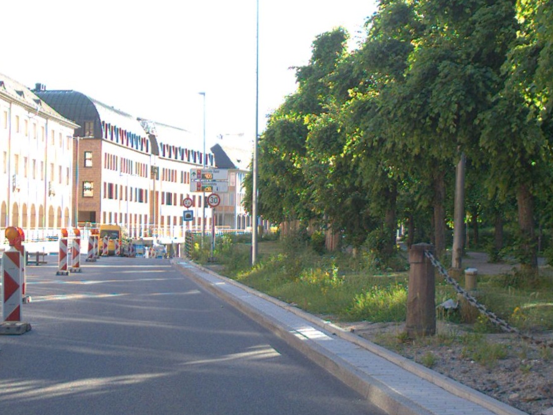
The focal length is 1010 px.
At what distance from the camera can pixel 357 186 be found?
4547 centimetres

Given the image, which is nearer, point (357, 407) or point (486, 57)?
point (357, 407)

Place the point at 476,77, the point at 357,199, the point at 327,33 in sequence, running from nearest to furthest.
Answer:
the point at 476,77, the point at 357,199, the point at 327,33

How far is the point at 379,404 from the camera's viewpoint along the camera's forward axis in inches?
351

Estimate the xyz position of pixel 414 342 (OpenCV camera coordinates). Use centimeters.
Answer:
(159, 148, 1171)

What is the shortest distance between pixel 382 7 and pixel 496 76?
34.0 feet

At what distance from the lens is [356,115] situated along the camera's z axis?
3091 centimetres

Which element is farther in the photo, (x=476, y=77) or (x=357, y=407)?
(x=476, y=77)

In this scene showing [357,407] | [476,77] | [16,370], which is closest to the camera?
[357,407]

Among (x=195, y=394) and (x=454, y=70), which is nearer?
(x=195, y=394)

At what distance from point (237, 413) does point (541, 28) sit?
1010cm

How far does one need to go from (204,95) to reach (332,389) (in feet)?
155

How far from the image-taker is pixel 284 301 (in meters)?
18.2

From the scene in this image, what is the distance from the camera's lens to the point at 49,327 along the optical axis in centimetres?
1570

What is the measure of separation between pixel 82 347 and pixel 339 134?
2584 centimetres

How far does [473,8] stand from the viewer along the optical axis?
78.3 feet

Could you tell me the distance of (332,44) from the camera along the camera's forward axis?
52074mm

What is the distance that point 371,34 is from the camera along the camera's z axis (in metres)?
32.2

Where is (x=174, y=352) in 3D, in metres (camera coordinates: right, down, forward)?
(-1.27, 1.73, 12.48)

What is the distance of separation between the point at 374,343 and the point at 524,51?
9.51 metres

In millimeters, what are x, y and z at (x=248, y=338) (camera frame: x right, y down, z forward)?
(-391, 1765, 14221)

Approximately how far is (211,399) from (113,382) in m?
1.49

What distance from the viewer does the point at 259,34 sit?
3014 cm
